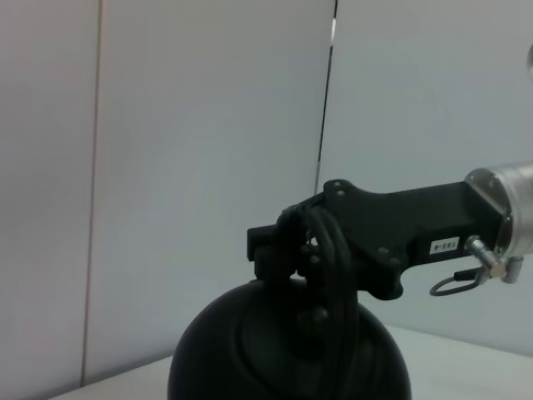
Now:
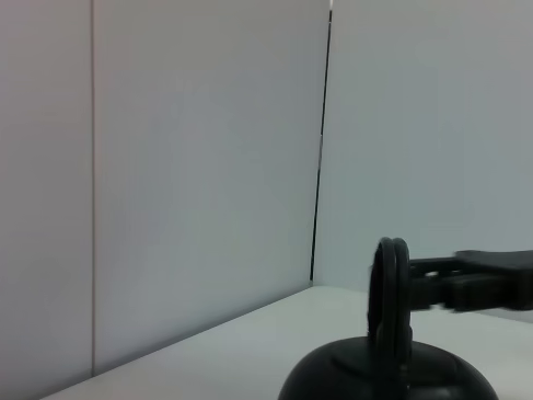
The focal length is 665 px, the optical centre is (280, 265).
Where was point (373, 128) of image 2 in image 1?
[368, 159]
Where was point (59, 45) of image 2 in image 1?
[66, 66]
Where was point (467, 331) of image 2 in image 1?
[453, 360]
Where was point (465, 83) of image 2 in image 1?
[458, 119]
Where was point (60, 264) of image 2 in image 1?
[56, 276]
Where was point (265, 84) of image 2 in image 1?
[264, 112]
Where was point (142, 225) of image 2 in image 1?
[138, 241]
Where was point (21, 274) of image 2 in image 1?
[17, 283]
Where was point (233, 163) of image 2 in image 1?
[230, 186]
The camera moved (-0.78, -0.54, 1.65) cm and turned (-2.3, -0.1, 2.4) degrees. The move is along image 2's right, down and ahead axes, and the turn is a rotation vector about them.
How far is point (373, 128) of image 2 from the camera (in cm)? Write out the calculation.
Match in image 1: (368, 159)
Lens distortion: small
Corrected for the turn = (368, 159) rotated by (2.3, 0.1, -2.4) degrees = (365, 128)
Parallax in x = 365 - 373 = -8 px, too small to triangulate
Depth by eye ≈ 85.9 cm
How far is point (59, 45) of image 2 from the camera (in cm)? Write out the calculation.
Match in image 1: (66, 66)
Lens distortion: small
Corrected for the turn = (66, 66) rotated by (2.3, 0.1, -2.4) degrees = (56, 46)
Parallax in x = 56 - 59 = -3 px, too small to triangulate
Depth by eye ≈ 49.1 cm
